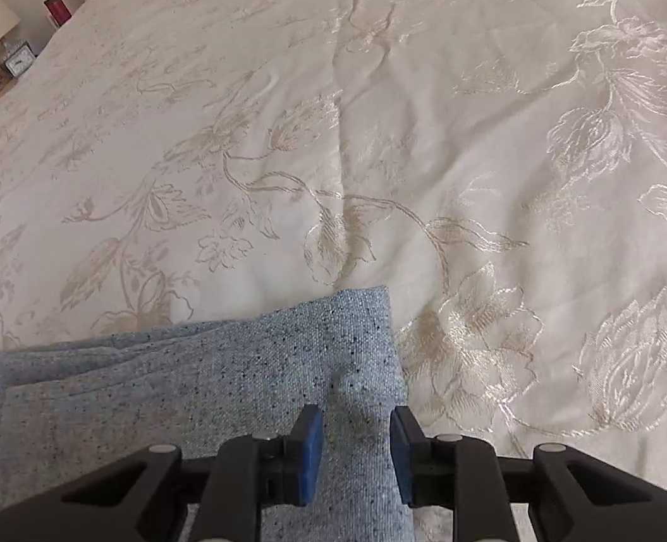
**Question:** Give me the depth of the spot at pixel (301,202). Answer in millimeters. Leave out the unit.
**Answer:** 274

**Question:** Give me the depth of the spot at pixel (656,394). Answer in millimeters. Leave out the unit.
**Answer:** 158

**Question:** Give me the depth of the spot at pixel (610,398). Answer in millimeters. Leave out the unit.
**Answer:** 165

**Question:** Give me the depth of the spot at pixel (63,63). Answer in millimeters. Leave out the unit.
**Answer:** 857

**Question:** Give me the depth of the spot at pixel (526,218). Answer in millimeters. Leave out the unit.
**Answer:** 222

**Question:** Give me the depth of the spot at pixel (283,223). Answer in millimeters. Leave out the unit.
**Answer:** 268

